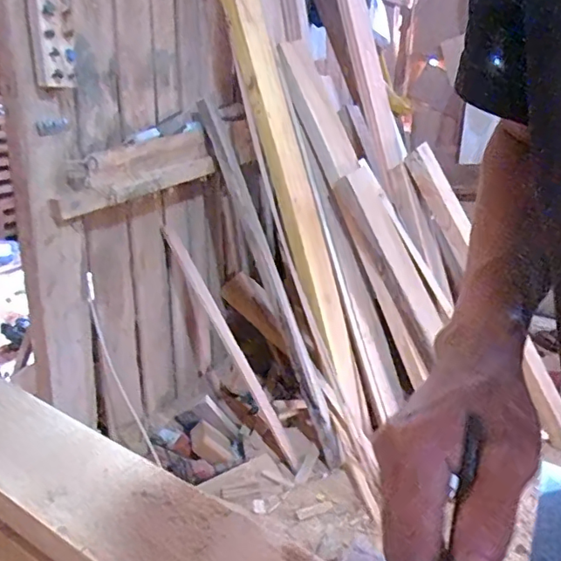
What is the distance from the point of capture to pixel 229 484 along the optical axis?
1.625 metres

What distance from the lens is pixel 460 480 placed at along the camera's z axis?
0.848 feet

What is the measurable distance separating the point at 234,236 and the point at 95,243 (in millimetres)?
639

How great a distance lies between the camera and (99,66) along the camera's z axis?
1.286 metres

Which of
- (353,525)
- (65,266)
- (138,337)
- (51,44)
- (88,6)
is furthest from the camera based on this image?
(138,337)

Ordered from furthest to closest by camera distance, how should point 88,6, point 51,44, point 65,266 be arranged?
1. point 65,266
2. point 88,6
3. point 51,44

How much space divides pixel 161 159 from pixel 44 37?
1.539ft

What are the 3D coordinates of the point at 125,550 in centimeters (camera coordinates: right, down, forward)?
(-13.2, 23.0, 46.0)

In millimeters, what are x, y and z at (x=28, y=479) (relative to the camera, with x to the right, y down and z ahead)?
(-246, 194, 527)

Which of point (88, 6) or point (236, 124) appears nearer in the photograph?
point (88, 6)

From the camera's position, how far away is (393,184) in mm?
1809

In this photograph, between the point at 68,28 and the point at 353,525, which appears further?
the point at 353,525

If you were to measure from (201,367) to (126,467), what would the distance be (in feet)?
4.617

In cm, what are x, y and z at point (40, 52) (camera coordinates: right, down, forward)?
(-48.9, -46.4, 106.3)

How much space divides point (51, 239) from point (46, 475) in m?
0.868

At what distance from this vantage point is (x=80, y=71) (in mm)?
1207

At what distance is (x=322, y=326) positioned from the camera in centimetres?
180.8

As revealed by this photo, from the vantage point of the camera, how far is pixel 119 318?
63.52 inches

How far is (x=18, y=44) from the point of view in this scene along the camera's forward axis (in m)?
1.012

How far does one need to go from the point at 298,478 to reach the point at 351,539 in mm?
266

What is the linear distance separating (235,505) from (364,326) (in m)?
0.755

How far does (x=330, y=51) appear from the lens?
7.420ft
